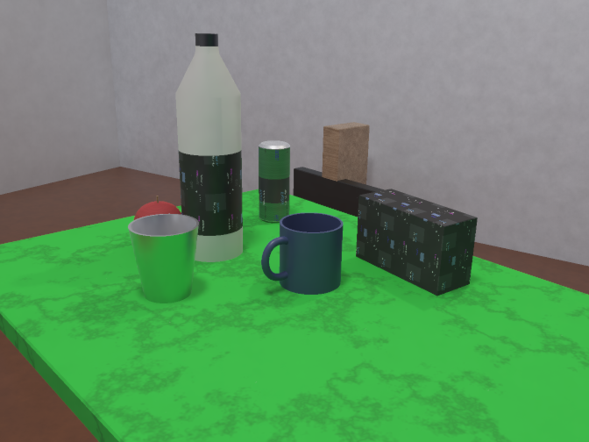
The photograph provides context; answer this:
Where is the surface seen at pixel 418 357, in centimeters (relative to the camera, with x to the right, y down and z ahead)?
(13.0, 14.3, 61.9)

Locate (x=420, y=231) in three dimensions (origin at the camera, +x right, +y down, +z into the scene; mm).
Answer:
(163, 14, 762)

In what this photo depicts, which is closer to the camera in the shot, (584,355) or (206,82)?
(584,355)

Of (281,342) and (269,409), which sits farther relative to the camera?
(281,342)

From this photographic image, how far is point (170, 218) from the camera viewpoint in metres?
0.767

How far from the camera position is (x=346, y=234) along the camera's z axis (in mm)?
971

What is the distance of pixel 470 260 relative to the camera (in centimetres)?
77.7

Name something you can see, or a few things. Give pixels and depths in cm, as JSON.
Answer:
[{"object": "cup", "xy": [165, 255], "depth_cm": 70.2}, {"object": "box", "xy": [416, 239], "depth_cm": 77.0}, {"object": "mug", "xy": [307, 253], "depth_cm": 74.0}, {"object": "can", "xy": [273, 181], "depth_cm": 99.2}]

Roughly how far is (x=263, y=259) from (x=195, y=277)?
4.80 inches

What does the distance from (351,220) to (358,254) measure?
0.568 ft

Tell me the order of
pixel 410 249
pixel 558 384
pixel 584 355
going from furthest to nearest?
pixel 410 249, pixel 584 355, pixel 558 384

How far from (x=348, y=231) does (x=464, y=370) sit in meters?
0.418

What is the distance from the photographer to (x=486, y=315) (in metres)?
0.709

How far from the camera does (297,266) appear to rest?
749 millimetres

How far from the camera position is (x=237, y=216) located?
0.858m

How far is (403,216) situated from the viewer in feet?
2.565

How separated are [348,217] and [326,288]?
1.037 feet

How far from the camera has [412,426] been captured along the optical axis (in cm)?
51.3
